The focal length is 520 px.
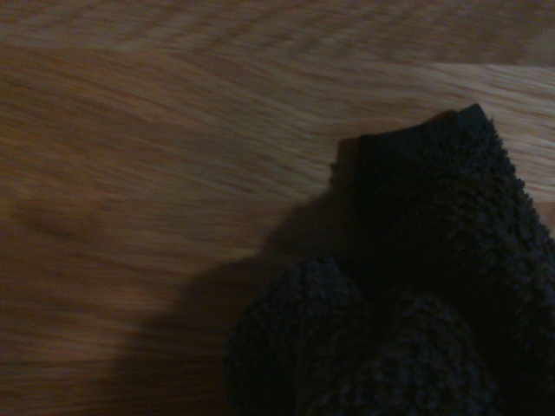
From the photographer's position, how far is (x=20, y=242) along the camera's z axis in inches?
5.99

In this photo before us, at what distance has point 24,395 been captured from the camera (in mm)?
147

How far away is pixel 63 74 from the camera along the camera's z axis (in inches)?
6.28

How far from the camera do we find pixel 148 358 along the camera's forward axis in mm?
152

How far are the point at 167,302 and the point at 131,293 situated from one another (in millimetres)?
11

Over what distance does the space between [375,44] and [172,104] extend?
0.224ft

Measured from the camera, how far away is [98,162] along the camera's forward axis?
157mm

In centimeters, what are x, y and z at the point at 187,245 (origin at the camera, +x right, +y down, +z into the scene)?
(-2.7, 1.3, 15.7)

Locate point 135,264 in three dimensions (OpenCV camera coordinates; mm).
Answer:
(-42, 18, 155)

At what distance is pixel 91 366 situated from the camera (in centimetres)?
15.0

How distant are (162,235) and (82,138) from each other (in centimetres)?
3.7

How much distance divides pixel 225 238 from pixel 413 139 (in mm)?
64

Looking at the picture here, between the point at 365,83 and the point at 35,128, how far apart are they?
4.02 inches

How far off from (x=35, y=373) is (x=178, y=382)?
39 millimetres

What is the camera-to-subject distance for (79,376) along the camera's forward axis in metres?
0.149

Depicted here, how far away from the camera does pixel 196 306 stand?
6.11 inches

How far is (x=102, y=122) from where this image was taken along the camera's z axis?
0.521 ft

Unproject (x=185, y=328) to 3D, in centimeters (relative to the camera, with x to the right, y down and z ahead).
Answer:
(-2.7, 3.7, 15.4)
